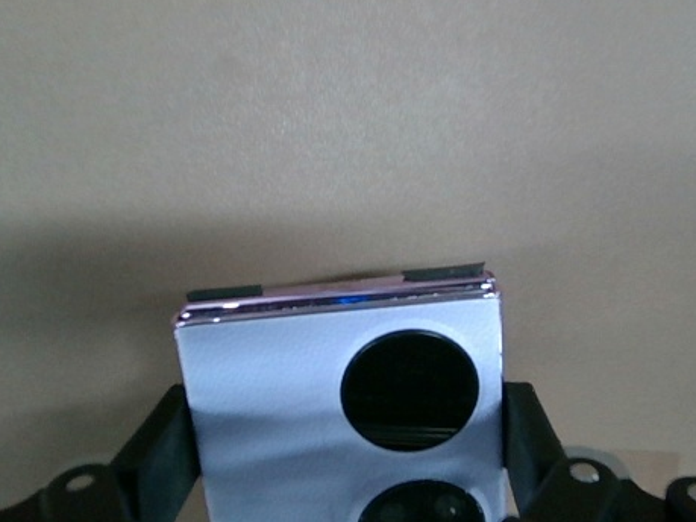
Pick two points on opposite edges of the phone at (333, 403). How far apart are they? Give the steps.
Actual size ~ 7.3 cm
Endpoints: (190, 408), (501, 399)
Apparent size = sqrt((501 - 190)**2 + (408 - 399)**2) = 311 px
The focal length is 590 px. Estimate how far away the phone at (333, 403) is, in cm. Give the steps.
Distance = focal length * actual size / apparent size = 590 * 7.3 / 311 = 13.8 cm
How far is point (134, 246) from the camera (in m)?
0.168
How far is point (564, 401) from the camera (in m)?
0.198
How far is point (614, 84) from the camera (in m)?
0.202
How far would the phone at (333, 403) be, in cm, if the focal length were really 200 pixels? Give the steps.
Distance = focal length * actual size / apparent size = 200 * 7.3 / 311 = 4.7 cm
